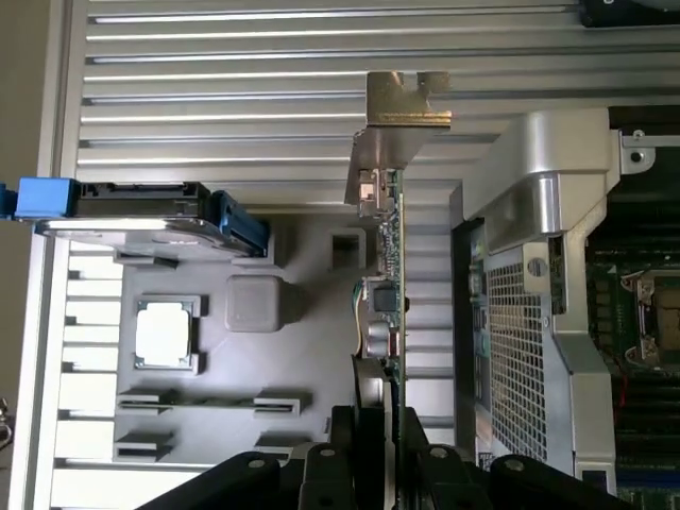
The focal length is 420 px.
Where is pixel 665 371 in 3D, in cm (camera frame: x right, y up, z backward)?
(24.8, -8.5, -31.4)

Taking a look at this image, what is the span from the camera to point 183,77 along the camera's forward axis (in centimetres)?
38.5

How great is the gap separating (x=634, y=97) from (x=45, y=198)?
17.57 inches

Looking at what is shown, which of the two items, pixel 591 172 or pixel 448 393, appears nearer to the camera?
pixel 591 172

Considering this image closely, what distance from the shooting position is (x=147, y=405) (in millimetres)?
320

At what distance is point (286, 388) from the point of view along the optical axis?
1.135ft

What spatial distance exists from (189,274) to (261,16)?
0.817ft

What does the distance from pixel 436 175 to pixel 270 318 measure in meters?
0.218

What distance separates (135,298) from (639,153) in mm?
360

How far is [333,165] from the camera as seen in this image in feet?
1.209

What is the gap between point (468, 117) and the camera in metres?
0.366

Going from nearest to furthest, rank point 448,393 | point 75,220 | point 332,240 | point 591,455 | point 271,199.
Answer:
point 591,455 → point 75,220 → point 332,240 → point 448,393 → point 271,199

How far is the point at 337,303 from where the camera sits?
1.149 feet

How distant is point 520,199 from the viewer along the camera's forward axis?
0.218 m

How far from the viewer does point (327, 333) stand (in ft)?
1.143

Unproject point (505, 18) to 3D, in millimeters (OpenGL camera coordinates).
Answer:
(151, 219, -376)

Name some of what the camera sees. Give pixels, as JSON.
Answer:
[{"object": "gpu", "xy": [388, 244]}]

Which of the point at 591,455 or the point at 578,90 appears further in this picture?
the point at 578,90
